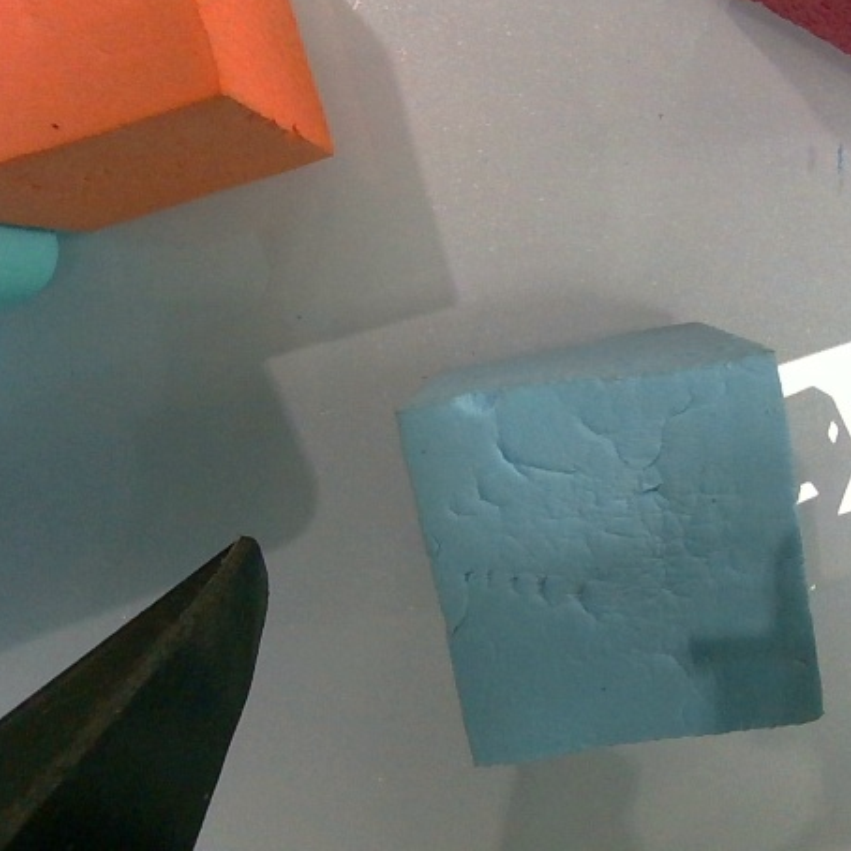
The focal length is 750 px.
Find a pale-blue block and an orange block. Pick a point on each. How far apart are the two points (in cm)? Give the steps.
Pale-blue block: pixel (612, 550), depth ≈ 11.1 cm
Orange block: pixel (77, 62), depth ≈ 11.0 cm
Difference in the image plane ≈ 10.7 cm
Depth difference = 11.1 - 11.0 = 0.1 cm
Total distance = √(difference in the image plane² + depth difference²) = √(10.7² + 0.1²) = 10.7 cm
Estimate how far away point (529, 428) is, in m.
0.11
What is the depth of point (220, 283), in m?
0.17
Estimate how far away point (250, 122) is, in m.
0.12
